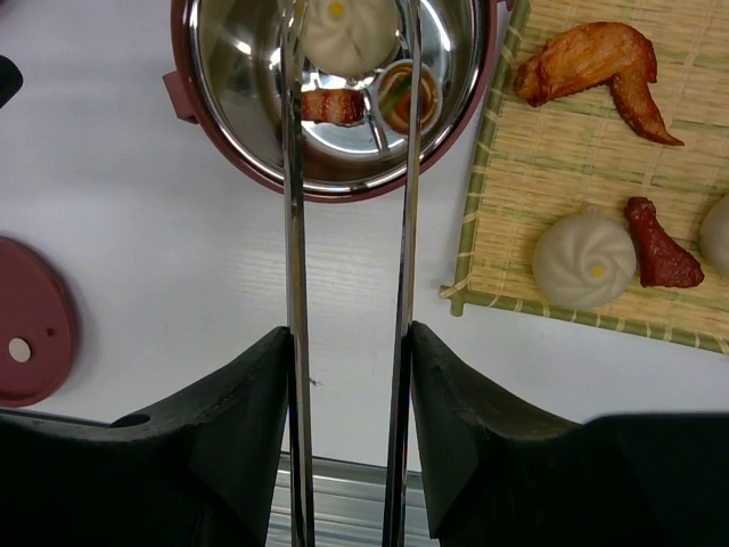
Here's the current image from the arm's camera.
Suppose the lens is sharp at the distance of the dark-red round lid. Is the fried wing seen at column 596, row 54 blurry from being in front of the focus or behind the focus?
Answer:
In front of the focus
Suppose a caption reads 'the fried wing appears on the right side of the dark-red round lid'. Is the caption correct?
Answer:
Yes
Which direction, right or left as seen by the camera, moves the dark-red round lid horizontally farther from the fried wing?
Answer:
Left
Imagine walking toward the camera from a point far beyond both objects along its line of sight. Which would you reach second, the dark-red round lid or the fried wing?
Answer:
The fried wing
